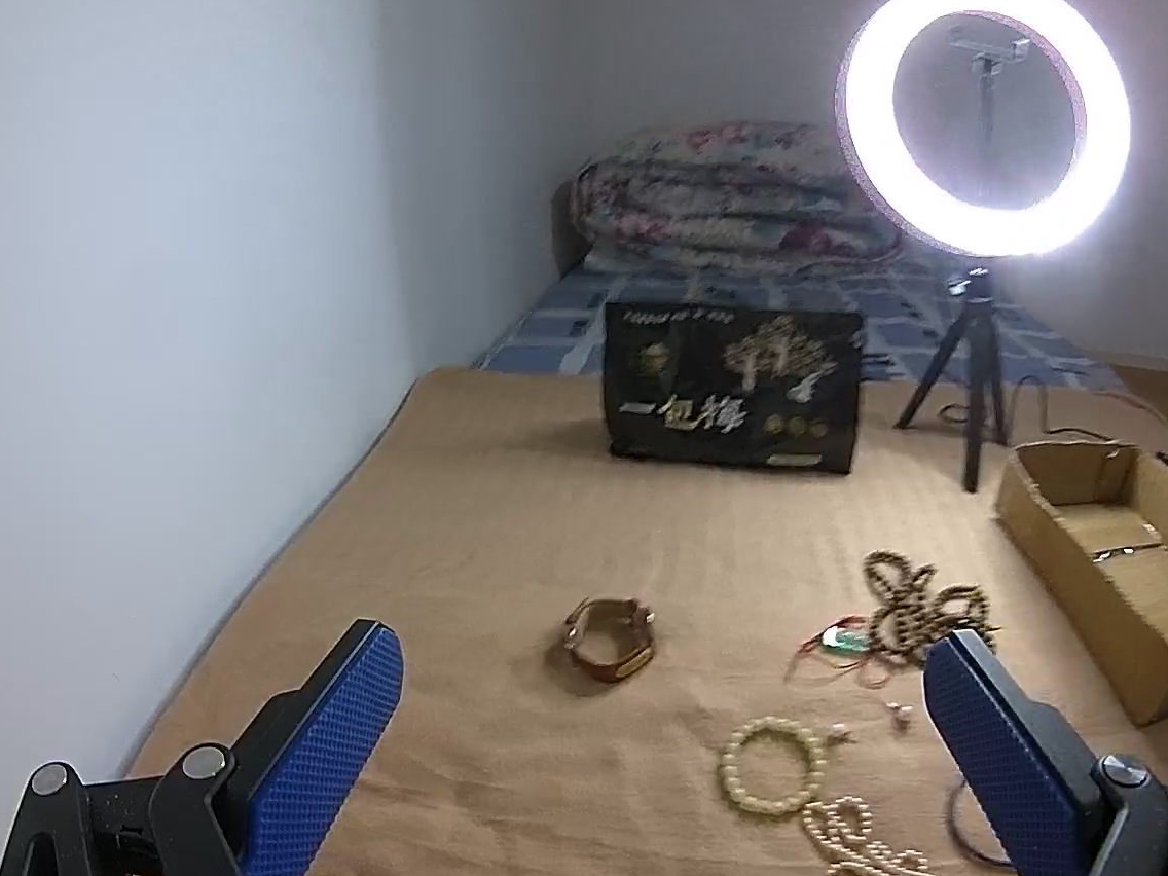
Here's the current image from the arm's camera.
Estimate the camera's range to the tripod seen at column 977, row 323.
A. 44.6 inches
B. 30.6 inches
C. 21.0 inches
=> C.
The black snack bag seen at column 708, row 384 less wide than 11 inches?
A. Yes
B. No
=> A.
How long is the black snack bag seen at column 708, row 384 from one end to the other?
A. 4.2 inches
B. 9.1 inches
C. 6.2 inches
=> B.
